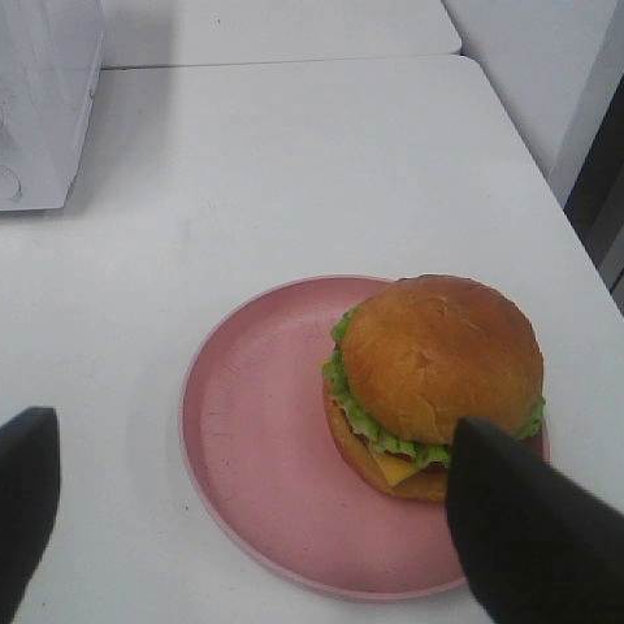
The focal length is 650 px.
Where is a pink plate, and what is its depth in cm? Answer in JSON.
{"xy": [274, 481], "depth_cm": 37.1}
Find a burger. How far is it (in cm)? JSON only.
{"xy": [438, 350], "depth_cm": 31.2}
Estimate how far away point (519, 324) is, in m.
0.326
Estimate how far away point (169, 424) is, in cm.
40.5
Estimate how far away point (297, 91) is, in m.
0.653
